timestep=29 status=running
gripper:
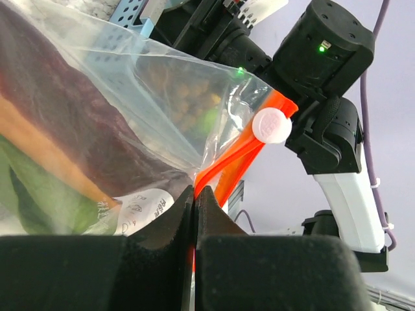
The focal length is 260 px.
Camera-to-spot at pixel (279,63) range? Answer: 23.6 cm.
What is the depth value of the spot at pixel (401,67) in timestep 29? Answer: 62.3 cm.
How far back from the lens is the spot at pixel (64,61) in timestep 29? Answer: 22.4 cm.
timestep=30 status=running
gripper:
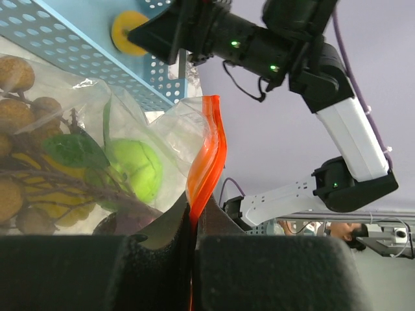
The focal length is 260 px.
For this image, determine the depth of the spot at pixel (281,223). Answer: 110.7 cm.
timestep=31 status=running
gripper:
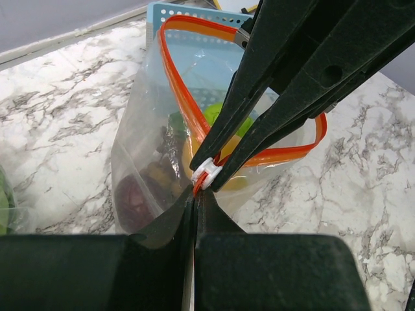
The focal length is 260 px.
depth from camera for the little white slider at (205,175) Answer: 13.3 cm.
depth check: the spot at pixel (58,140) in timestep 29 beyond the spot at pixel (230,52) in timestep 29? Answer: No.
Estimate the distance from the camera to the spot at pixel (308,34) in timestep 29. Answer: 20.4 cm.
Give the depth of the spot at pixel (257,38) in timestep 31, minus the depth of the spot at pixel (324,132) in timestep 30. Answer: -69.8 cm.
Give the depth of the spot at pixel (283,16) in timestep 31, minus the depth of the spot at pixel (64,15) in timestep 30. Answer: -19.7 cm.
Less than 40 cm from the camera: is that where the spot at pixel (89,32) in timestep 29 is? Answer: Yes.
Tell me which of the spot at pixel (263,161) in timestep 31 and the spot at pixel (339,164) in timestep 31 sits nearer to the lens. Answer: The spot at pixel (263,161) in timestep 31.
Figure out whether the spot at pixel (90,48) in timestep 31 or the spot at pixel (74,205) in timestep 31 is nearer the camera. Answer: The spot at pixel (74,205) in timestep 31.
